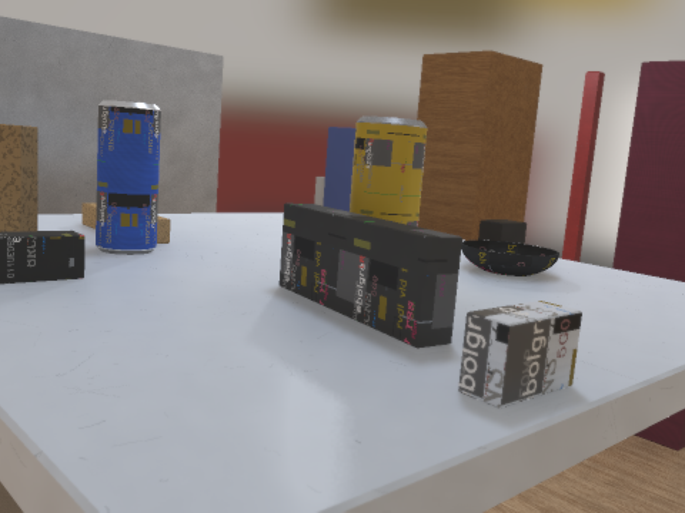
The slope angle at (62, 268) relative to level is 90 deg.
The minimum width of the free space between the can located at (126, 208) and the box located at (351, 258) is 15.9 centimetres.
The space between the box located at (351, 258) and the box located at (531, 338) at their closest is 5.6 centimetres.
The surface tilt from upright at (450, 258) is 0 deg.
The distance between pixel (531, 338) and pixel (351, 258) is 15.9 centimetres.
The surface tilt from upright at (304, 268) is 0 deg.
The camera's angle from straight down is 81 deg.
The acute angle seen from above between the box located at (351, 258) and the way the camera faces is 33 deg.
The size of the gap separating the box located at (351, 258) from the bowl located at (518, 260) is 19.0 centimetres.
